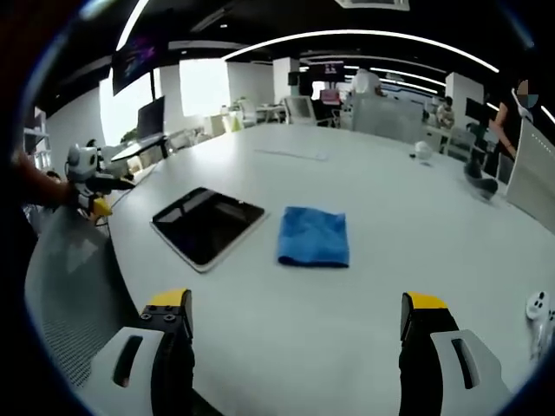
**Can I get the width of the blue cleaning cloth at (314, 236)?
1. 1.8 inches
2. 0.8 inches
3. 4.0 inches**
3. 4.0 inches

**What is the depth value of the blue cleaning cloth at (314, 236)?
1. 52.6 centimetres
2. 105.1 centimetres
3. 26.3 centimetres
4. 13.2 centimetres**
3. 26.3 centimetres

